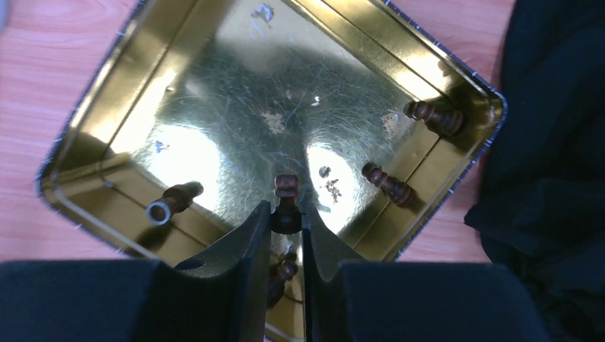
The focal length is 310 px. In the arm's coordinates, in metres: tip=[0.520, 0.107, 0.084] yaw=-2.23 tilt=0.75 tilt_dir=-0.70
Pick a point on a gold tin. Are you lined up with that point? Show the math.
Gold tin: pixel (246, 90)
Spot straight below the gripper: (287, 209)
Error right in the picture ≈ -0.025 m
Error up in the picture ≈ 0.063 m
Picture right, in the arm's axes = (cos(yaw), sin(yaw)) = (cos(-2.23), sin(-2.23)) = (-0.612, -0.790)
Picture up, in the arm's axes = (-sin(yaw), cos(yaw)) = (0.790, -0.612)
Move = error right · picture right + error up · picture up = -0.025 · (-0.612, -0.790) + 0.063 · (0.790, -0.612) = (0.065, -0.019) m
New position = tip + move = (0.520, 0.107) + (0.065, -0.019) = (0.585, 0.088) m
Distance to move = √(0.065² + (-0.019)²) = 0.068 m
Lined up (within 0.02 m)? 0.068 ≥ 0.02, so no
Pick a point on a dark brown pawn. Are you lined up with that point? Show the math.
Dark brown pawn: pixel (444, 121)
Spot straight below the gripper: (287, 209)
Error right in the picture ≈ 0.093 m
Error up in the picture ≈ 0.045 m
Picture right, in the arm's axes = (cos(yaw), sin(yaw)) = (cos(-2.23), sin(-2.23)) = (-0.612, -0.790)
Picture up, in the arm's axes = (-sin(yaw), cos(yaw)) = (0.790, -0.612)
Move = error right · picture right + error up · picture up = 0.093 · (-0.612, -0.790) + 0.045 · (0.790, -0.612) = (-0.021, -0.101) m
New position = tip + move = (0.520, 0.107) + (-0.021, -0.101) = (0.499, 0.006) m
Distance to move = √((-0.021)² + (-0.101)²) = 0.103 m
Lined up (within 0.02 m)? 0.103 ≥ 0.02, so no
